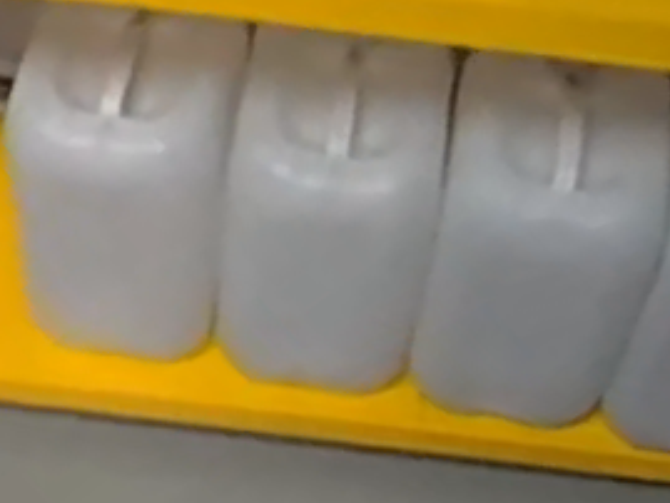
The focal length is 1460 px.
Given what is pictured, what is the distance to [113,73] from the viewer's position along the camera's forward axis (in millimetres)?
1484

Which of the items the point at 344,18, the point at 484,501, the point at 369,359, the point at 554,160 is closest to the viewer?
the point at 344,18

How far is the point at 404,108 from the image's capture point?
1448 millimetres

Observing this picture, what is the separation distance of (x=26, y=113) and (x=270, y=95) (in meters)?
0.247

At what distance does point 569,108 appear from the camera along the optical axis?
1.497 meters

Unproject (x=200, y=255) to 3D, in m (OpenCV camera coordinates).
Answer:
(-0.142, 0.004, 1.538)

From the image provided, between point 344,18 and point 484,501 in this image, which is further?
point 484,501

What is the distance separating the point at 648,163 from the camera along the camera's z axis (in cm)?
150.6

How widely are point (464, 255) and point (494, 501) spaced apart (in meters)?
0.471

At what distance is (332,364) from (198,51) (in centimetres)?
40.9

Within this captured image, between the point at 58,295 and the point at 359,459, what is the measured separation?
1.499 feet

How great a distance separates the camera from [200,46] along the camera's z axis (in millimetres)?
1467

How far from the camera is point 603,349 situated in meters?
1.616

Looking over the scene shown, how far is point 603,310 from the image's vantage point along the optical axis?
1575mm

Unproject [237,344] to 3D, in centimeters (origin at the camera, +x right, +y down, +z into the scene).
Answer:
(-11.1, 10.7, 166.6)

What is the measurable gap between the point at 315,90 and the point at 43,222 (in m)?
0.334

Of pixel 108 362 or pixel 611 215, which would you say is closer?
pixel 611 215

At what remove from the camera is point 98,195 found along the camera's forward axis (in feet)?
4.855

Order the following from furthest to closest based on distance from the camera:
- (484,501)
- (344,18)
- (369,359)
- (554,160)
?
(484,501) → (369,359) → (554,160) → (344,18)

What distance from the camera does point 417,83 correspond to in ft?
4.765

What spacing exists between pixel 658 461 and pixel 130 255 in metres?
0.678

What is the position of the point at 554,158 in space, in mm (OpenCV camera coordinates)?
(220, -94, 1470)
